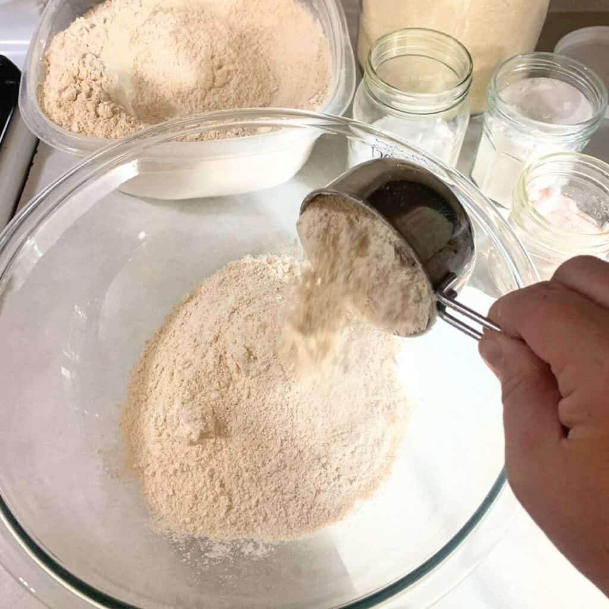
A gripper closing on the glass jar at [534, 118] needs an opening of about 8 centimeters.
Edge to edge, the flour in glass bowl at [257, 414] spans 17 centimeters.
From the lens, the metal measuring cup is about 48 centimeters away.
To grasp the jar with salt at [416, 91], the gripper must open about 8 centimeters.
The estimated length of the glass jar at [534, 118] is 11 centimeters.
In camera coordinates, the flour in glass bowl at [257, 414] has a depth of 58 centimeters.
